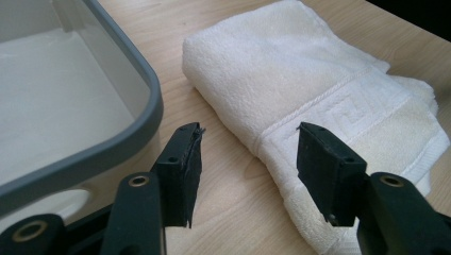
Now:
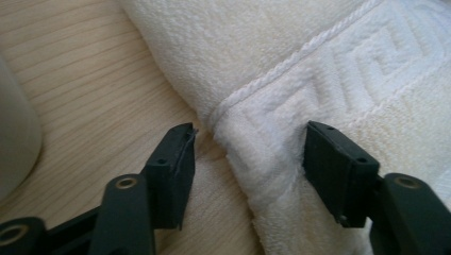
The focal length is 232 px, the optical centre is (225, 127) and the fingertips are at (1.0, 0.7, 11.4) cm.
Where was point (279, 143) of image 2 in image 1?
[291, 157]
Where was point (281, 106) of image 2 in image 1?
[291, 136]
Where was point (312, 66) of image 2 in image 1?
[306, 117]
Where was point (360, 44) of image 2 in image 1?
[333, 106]
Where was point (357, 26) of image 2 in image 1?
[331, 97]
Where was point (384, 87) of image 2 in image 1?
[352, 130]
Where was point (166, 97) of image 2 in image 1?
[226, 139]
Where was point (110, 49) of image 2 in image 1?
[189, 114]
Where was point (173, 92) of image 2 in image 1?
[231, 135]
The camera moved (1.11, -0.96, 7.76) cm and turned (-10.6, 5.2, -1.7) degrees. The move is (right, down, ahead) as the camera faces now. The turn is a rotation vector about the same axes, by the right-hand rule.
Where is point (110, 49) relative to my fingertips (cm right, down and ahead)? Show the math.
In image 1: (189, 114)
Lens distortion: small
Corrected for the turn = (189, 114) rotated by (10.6, -5.2, 1.7) degrees = (167, 68)
Parallax in x = 167 − 110 = 57 px
Pixels from centre = 167 − 225 = -58 px
Depth = (focal length × move right − pixels from centre × move ahead) / parallax = (232 × 1.11 − (-58) × 7.76) / 57 = (257.52 − (-450.08)) / 57 = 707.6 / 57 = 12.4 cm
Right of the camera = (x − centre x) × depth / focal length = (110 − 225) × 12.4 / 232 = -6.1 cm
Down from the camera = (y − centre y) × depth / focal length = (49 − 127) × 12.4 / 232 = -4.2 cm
Offset = (right, down, depth) − fingertips = (-6.1, -4.2, 12.4) − (1.0, 0.7, 11.4) = (-7.1, -4.9, 1.0) cm
Is that point where the fingertips would close? no
